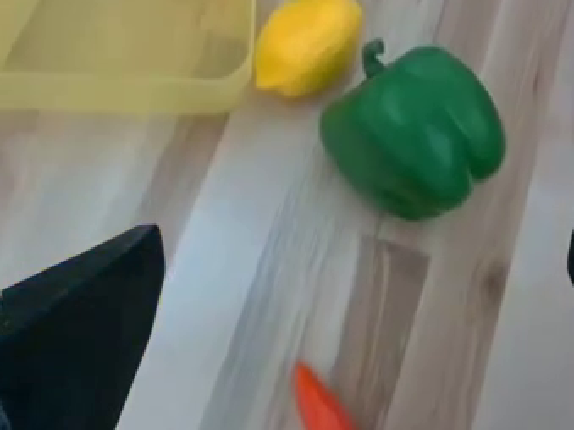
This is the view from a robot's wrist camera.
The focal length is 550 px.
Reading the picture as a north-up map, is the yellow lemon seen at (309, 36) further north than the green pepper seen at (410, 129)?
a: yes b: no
a: yes
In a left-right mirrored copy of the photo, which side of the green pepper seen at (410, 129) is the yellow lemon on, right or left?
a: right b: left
a: right
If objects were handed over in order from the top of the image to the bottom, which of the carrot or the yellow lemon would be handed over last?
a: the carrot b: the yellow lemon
a: the carrot
